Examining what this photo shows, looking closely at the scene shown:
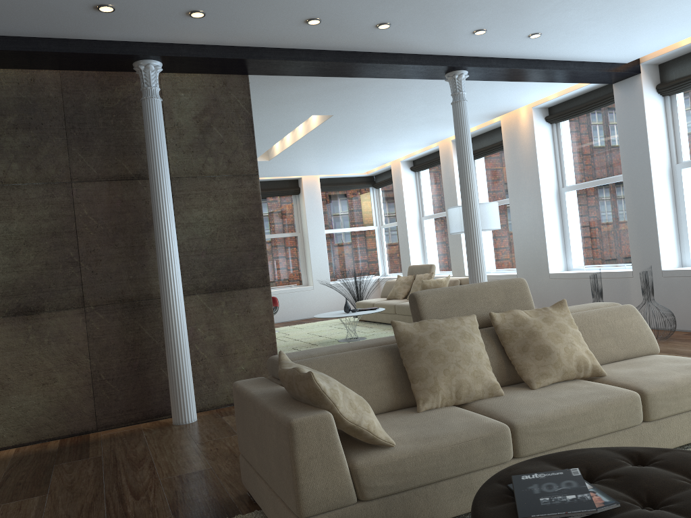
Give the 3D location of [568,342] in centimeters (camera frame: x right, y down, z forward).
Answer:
(121, 45, 325)

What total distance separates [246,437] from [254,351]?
241cm

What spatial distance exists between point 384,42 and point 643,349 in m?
3.23

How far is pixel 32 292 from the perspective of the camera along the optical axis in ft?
15.2

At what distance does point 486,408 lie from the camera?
286 cm

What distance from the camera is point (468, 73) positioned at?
602 centimetres

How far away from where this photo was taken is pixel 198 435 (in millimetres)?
4361

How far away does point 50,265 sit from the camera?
4.69m

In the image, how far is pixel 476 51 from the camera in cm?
568

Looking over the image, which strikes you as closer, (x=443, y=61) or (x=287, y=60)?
(x=287, y=60)

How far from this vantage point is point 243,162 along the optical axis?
5325 millimetres

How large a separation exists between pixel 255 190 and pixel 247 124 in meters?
0.59

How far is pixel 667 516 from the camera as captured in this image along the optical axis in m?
1.65

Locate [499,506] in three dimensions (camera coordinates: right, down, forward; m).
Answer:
(0.48, 0.77, 1.86)

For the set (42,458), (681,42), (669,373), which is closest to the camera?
(669,373)

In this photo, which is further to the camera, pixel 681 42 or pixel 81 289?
pixel 681 42

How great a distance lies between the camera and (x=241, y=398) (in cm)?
293

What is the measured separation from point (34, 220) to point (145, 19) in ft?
5.83

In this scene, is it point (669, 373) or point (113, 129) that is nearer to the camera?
point (669, 373)

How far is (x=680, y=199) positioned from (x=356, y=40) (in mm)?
4233

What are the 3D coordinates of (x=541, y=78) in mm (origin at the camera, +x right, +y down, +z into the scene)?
(2124, -1956, 6484)

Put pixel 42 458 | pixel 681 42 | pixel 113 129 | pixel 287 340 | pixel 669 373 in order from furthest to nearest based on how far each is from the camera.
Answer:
pixel 287 340 → pixel 681 42 → pixel 113 129 → pixel 42 458 → pixel 669 373

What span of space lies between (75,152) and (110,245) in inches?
31.2
